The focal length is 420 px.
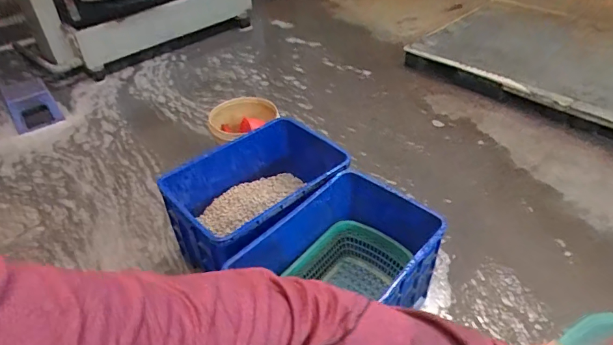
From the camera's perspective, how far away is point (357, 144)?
203.4 cm

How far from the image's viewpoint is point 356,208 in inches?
57.31

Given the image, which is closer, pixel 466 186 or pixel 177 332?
pixel 177 332

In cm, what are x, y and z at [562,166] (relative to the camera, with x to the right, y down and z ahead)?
(130.0, -3.1, 211.4)

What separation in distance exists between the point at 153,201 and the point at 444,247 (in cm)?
131.8

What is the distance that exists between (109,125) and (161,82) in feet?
1.546

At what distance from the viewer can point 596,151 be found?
2.095 m

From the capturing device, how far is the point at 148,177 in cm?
196.2

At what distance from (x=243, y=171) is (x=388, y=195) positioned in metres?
0.619

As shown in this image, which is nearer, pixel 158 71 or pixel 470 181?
pixel 470 181

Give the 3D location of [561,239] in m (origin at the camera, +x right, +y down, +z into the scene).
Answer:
(1.028, 0.269, 1.677)

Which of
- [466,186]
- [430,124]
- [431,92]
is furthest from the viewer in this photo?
[431,92]

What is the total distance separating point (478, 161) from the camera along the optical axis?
2128 millimetres

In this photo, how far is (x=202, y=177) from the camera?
5.008 feet

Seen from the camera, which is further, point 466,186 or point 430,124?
point 430,124

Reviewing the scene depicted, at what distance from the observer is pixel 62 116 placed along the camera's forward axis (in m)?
2.358

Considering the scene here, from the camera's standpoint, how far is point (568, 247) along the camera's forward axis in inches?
65.01

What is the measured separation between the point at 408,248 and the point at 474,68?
1.633 m

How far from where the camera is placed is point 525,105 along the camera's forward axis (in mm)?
2322

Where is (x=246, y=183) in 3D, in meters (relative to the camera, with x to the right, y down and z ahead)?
(-0.256, 0.046, 1.791)

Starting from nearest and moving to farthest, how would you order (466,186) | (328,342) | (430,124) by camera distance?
(328,342), (466,186), (430,124)

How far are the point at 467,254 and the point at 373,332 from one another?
1483 millimetres

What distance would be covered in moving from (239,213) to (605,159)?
5.920 ft
